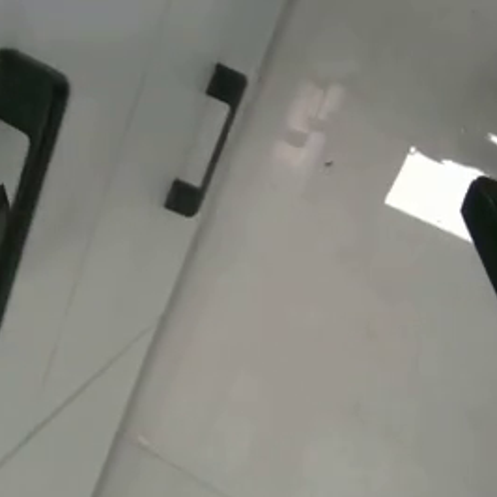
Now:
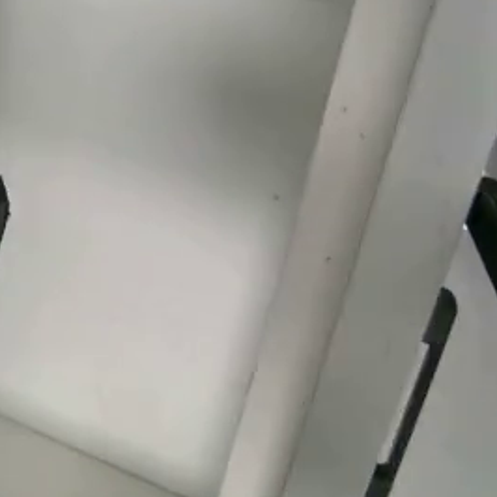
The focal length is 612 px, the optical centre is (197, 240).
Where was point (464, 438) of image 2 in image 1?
out of view
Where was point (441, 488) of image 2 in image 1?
out of view
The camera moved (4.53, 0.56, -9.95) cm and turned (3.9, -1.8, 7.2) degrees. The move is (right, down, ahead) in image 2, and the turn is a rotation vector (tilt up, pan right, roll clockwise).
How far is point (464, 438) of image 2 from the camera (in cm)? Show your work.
In image 1: out of view, so can't triangulate
Depth by eye ≈ 65.9 cm
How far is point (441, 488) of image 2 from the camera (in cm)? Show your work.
In image 1: out of view, so can't triangulate
Depth by eye ≈ 67.2 cm
